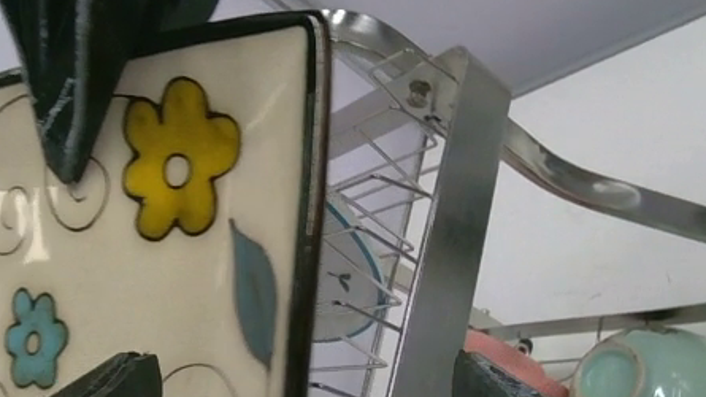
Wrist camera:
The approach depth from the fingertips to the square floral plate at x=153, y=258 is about 57 millimeters.
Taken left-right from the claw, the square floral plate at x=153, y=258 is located 46 millimeters left.
